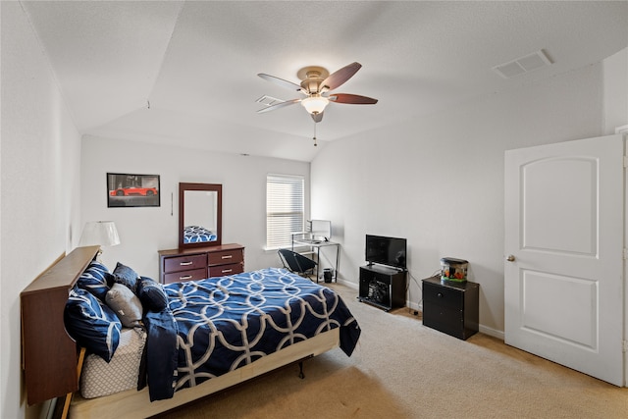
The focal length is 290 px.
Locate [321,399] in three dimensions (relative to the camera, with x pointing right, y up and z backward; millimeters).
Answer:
(57, -1473, -2234)

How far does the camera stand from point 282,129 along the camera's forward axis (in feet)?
15.3

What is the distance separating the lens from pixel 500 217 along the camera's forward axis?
3207mm

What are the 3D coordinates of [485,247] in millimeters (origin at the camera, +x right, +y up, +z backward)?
(1979, -442, -3338)

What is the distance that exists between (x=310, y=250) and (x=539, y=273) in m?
3.95

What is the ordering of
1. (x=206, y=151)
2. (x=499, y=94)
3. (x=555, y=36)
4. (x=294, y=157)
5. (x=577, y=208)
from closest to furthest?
(x=555, y=36)
(x=577, y=208)
(x=499, y=94)
(x=206, y=151)
(x=294, y=157)

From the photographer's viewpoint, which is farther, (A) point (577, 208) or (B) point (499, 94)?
(B) point (499, 94)

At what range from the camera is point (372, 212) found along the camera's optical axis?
187 inches

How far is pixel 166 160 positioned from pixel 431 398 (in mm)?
4521

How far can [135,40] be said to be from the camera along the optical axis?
1.81m

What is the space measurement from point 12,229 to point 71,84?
1544 millimetres

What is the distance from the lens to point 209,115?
3.92 meters

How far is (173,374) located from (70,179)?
2.39 meters

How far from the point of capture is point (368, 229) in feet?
15.8

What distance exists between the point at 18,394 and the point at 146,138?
3.62 m

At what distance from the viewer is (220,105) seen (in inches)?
140

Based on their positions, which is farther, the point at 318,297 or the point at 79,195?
the point at 79,195

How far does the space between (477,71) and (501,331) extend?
2735 millimetres

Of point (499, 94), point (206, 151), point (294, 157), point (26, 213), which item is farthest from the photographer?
point (294, 157)

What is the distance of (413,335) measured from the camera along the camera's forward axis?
10.9 feet

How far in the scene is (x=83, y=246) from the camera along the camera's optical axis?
118 inches

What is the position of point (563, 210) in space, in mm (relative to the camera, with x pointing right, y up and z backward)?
(2297, -9, -2656)

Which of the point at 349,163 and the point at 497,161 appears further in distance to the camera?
the point at 349,163
